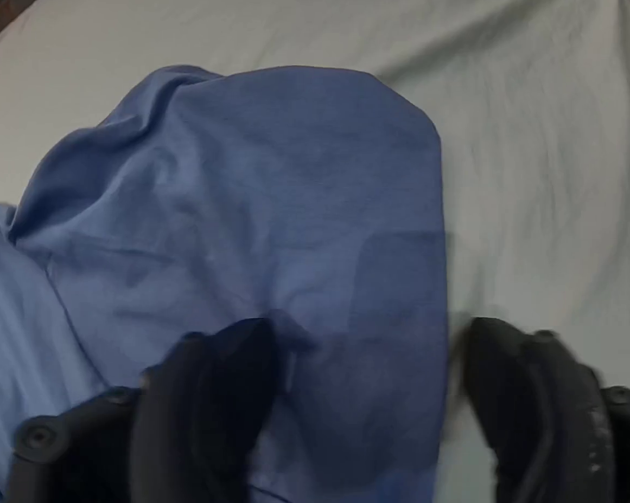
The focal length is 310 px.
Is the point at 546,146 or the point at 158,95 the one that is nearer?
the point at 546,146

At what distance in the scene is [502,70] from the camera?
0.134 m

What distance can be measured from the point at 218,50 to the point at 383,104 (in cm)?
12.2

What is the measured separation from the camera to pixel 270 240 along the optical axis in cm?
12.3

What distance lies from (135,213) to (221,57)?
10.9 cm

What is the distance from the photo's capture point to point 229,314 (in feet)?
0.383

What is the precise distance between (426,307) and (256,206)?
0.257ft

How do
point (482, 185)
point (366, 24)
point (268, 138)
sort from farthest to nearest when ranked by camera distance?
point (366, 24), point (268, 138), point (482, 185)

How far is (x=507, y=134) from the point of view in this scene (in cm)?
11.8

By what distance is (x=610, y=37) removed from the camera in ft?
0.454

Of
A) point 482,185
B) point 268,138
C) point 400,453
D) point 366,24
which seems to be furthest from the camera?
point 366,24

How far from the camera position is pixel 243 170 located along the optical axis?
135mm

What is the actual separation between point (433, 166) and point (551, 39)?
17.1cm

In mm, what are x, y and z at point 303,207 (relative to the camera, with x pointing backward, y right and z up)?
(-124, -5, 17)

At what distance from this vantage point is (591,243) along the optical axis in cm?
9.5

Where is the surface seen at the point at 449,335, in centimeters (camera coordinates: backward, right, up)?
(-9.7, 4.4, -3.0)

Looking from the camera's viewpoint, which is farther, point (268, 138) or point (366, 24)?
point (366, 24)

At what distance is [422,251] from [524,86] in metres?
0.121

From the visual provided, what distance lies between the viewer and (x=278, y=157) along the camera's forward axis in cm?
13.3

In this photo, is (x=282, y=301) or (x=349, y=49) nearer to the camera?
(x=282, y=301)

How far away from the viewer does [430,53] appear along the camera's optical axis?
5.65 inches

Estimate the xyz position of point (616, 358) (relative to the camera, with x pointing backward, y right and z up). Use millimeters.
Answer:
(-78, 113, -52)

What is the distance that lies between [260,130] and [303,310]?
0.278 feet
